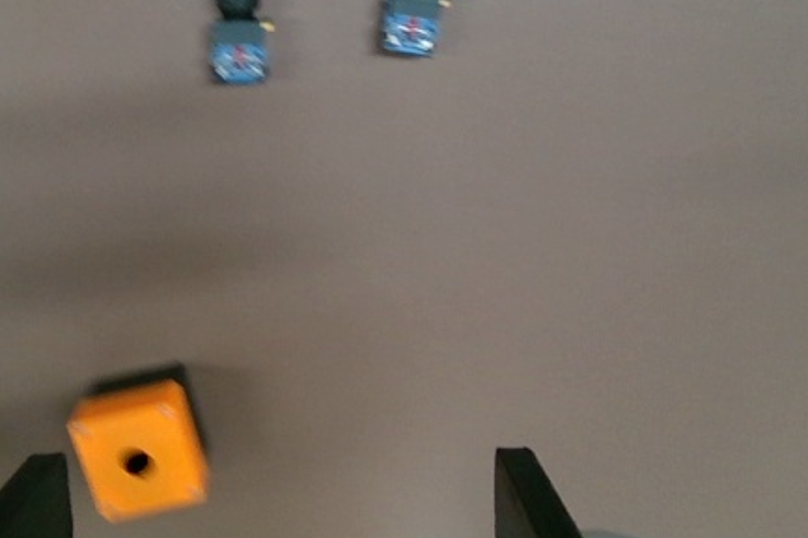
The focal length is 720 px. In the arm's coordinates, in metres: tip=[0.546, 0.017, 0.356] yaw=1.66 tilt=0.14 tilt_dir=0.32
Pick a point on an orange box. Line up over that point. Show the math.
Orange box: pixel (133, 430)
Going straight down, the gripper lands at: (294, 157)
Offset right in the image ≈ -0.115 m
Offset up in the image ≈ -0.179 m
Image right, in the arm's axes = (cos(yaw), sin(yaw)) = (cos(1.66), sin(1.66)) = (-0.089, 0.996)
Image up, in the arm's axes = (-sin(yaw), cos(yaw)) = (-0.996, -0.089)
Move = offset right × image right + offset up × image up = -0.115 × (-0.089, 0.996) + (-0.179) × (-0.996, -0.089) = (0.189, -0.099) m
Target = tip + move = (0.546, 0.017) + (0.189, -0.099) = (0.735, -0.082) m
Distance to move = √(0.189² + (-0.099)²) = 0.213 m
Lined up to begin with (within 0.02 m)? 0.213 ≥ 0.02, so no
